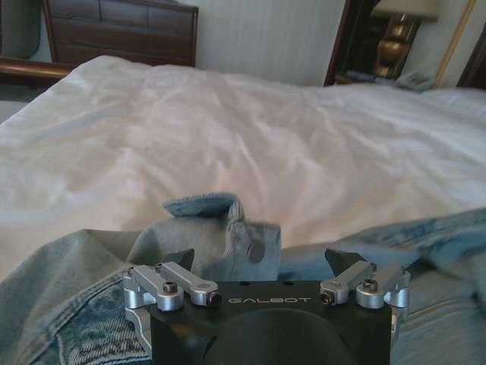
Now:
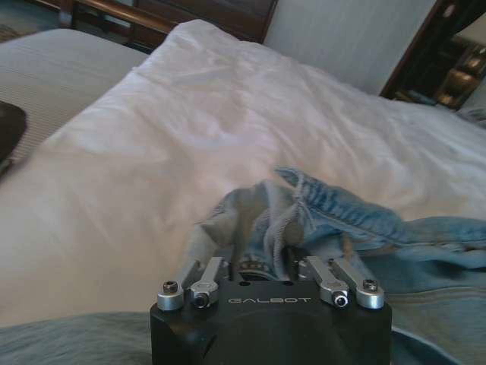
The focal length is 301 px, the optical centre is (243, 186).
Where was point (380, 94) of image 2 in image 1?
[324, 82]
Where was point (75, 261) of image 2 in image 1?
out of view
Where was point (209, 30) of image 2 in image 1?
[109, 65]
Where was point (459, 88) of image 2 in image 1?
[391, 58]
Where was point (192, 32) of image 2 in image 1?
[84, 73]
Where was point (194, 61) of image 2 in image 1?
[73, 106]
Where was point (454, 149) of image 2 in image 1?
[391, 123]
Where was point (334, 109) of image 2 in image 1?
[251, 115]
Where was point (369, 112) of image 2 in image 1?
[295, 108]
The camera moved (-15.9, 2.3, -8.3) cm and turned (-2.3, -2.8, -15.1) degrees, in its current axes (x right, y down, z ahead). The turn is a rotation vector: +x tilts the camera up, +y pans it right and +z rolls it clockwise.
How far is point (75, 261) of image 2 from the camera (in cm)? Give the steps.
Match in image 1: out of view, so can't triangulate
Estimated depth ≈ 20.1 cm
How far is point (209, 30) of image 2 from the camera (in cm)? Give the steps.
Match in image 1: (109, 65)
Lens distortion: small
Without the rotation = (109, 65) rotated by (2.3, 2.8, 15.1) degrees = (161, 24)
Shift in x = 161 - 209 = -48 px
Pixels from centre = 161 - 243 = -82 px
Depth = (focal length * move right - pixels from centre * move ahead) / shift = (301 * (-15.9) - (-82) * (-8.3)) / (-48) = (-4785.9 - 680.6) / (-48) = -5466.5 / (-48) = 113.9 cm
